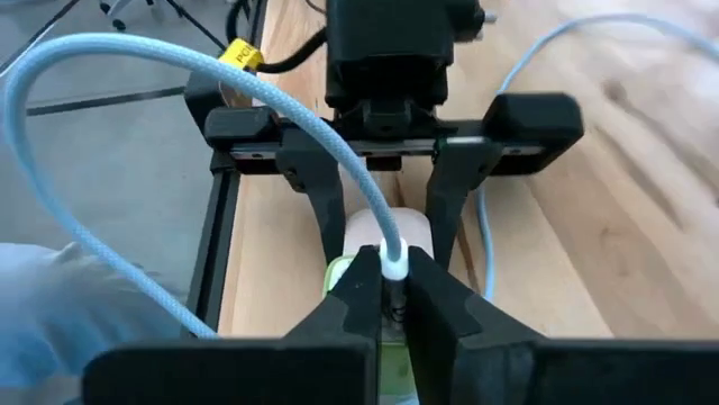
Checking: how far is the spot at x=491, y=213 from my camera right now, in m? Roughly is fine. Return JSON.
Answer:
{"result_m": 0.22}
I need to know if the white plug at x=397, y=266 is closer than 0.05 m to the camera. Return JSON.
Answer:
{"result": false}
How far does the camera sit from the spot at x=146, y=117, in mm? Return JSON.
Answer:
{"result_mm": 1647}
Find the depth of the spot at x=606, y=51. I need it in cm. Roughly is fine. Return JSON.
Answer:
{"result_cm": 31}
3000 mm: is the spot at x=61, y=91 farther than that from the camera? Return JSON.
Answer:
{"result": false}
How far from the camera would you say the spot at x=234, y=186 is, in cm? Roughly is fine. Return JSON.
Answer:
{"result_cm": 26}
